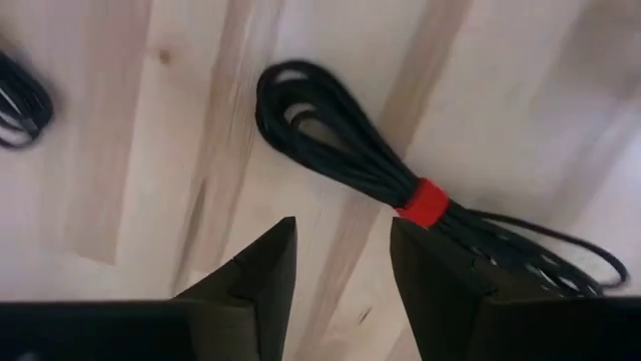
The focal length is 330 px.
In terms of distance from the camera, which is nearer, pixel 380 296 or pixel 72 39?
pixel 72 39

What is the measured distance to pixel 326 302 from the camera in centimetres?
17.6

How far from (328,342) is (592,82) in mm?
180

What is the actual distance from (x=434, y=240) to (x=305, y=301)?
0.359 ft

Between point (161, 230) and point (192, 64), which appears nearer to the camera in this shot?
point (192, 64)

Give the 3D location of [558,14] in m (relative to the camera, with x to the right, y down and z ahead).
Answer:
(0.096, -0.065, 0.129)

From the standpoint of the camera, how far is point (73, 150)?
151 millimetres

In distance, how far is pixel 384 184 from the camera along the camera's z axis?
0.484 feet

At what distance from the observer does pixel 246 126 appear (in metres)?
0.146

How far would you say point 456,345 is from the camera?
0.218 feet

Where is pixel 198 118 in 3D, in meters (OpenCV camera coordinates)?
(-0.054, -0.026, 0.145)

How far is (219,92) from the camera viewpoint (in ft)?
0.464

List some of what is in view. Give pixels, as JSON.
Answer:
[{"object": "red tie", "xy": [426, 202]}, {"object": "coiled black cable", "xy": [341, 141]}]

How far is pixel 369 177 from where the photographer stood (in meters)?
0.147

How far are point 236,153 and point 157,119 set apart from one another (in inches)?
1.49

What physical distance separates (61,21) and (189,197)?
0.293 feet

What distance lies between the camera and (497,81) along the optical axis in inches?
5.37

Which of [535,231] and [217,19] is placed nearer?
[217,19]
